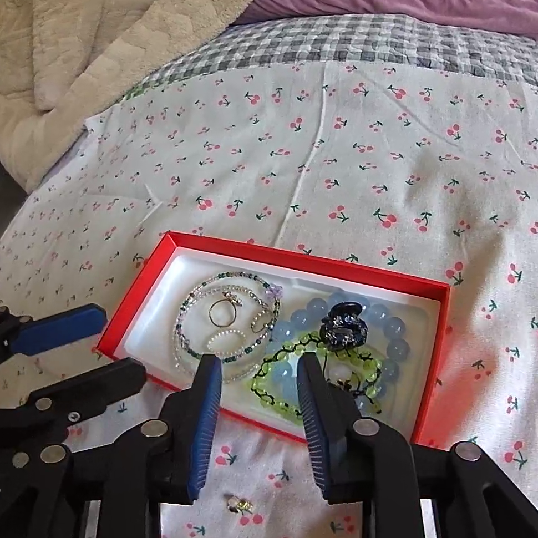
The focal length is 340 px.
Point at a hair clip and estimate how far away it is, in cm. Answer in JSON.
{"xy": [345, 325], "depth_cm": 16.0}
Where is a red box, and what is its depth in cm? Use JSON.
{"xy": [431, 369], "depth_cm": 13.6}
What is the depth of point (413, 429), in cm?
12.8
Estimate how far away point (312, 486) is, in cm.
16.1
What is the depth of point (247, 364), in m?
0.174
